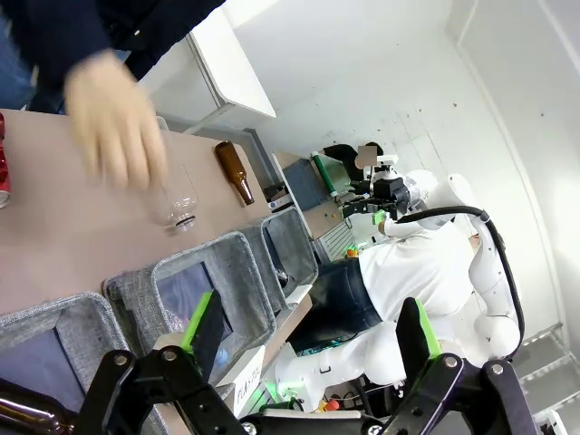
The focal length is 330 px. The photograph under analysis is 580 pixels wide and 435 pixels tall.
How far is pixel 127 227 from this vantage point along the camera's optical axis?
521 mm

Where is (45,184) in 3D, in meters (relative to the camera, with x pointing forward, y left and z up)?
(0.392, 0.346, 0.059)

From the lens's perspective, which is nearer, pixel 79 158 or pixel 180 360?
pixel 180 360

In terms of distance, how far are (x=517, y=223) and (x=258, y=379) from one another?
2.825 m

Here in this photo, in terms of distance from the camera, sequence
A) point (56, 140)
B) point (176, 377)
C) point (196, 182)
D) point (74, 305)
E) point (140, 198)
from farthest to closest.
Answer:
point (196, 182) > point (140, 198) > point (56, 140) > point (74, 305) > point (176, 377)

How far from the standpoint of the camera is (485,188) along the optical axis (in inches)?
99.72

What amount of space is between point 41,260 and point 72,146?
8.01 inches

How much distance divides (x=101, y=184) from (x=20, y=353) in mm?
312

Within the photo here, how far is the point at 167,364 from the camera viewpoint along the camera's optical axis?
9.3 cm

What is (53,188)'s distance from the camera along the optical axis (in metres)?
0.402

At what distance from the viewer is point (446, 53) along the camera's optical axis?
8.232 ft

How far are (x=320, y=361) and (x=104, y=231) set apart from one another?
2.307 feet

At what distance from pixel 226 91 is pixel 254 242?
0.722 m

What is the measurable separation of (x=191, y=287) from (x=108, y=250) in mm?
186

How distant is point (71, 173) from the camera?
0.441 metres

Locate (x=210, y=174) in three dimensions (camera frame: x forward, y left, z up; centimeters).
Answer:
(82.8, 18.6, 12.9)

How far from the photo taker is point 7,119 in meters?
0.340

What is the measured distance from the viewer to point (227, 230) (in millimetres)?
799

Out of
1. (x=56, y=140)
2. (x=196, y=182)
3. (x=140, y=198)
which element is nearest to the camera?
(x=56, y=140)

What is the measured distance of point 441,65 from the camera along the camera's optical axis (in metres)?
2.543

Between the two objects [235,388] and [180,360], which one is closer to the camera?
[180,360]

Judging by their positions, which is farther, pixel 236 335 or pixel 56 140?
pixel 236 335

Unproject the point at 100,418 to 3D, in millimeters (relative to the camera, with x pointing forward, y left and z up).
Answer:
(67, 48, -51)
